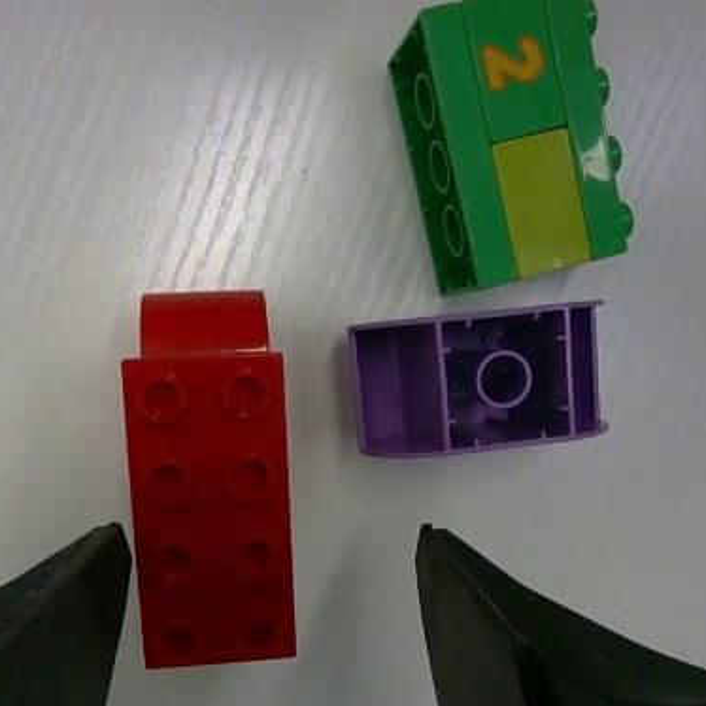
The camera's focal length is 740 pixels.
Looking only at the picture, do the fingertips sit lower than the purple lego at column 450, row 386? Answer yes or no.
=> Yes.
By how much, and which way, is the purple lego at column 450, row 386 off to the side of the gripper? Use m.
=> The lateral move that lines the hand up with the purple lego at column 450, row 386 is 0.042 m to the right.
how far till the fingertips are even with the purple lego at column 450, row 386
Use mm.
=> Measured along the approach axis, the fingertips are short of the purple lego at column 450, row 386 by 43 mm.
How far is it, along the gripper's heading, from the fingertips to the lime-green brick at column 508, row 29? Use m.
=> Projected onto the approach axis, the distance from the fingertips to the lime-green brick at column 508, row 29 comes to 0.098 m.
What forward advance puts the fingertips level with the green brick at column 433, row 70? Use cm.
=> The forward offset of the green brick at column 433, row 70 from the gripper's fingertips along the tool axis is 9.0 cm.
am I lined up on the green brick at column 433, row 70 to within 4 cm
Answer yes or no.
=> no
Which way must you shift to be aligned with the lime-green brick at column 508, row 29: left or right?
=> In this image, the lime-green brick at column 508, row 29 sits on the gripper's right.
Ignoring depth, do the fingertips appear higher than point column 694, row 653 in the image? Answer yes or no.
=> Yes.
